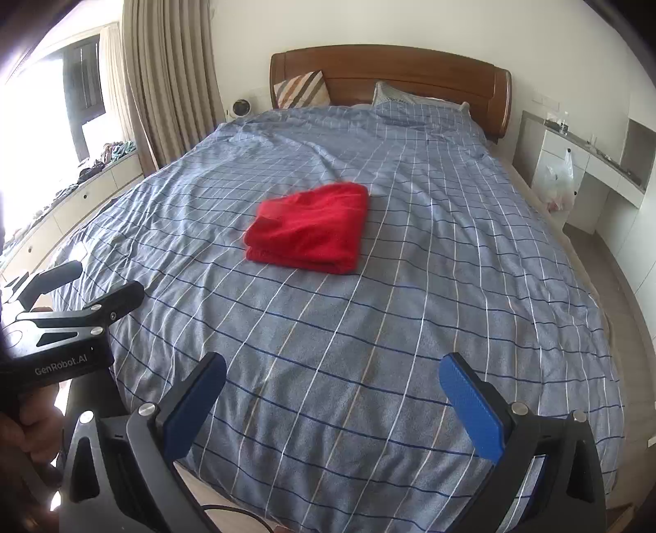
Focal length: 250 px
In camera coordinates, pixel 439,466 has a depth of 8 inches.
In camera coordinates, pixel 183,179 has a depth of 28 inches.
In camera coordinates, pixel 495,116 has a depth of 47 inches.
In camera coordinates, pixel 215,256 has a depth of 16 inches.
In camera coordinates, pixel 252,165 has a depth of 29 inches.
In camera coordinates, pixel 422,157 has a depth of 30 inches.
